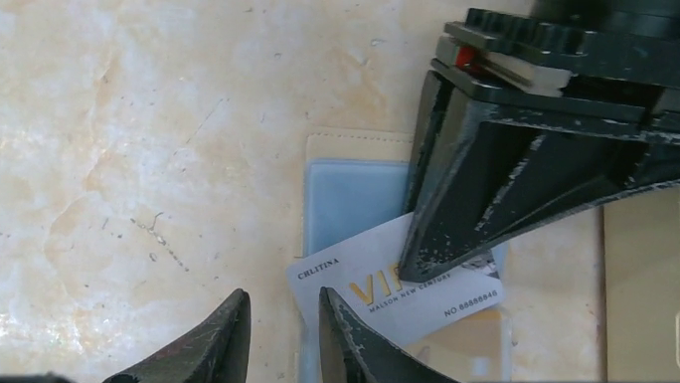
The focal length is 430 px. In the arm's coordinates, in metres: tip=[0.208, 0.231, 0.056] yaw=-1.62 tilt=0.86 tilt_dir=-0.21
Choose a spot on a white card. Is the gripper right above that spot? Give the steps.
White card: at (405, 308)
Where the gripper would land: (267, 285)
Error right in the picture ~ 0.058 m
Error up in the picture ~ -0.009 m
Picture right, in the arm's axes = (cos(yaw), sin(yaw)) = (cos(-1.62), sin(-1.62)) = (-0.049, -0.999)
Picture up, in the arm's axes = (-sin(yaw), cos(yaw)) = (0.999, -0.049)
Move = error right * picture right + error up * picture up = 0.058 * (-0.049, -0.999) + (-0.009) * (0.999, -0.049) = (-0.012, -0.058) m
New position = tip + move = (0.208, 0.231) + (-0.012, -0.058) = (0.196, 0.173) m
Length of the move = sqrt((-0.012)**2 + (-0.058)**2) = 0.059 m
Lined up (within 0.02 m)? 0.059 >= 0.02, so no
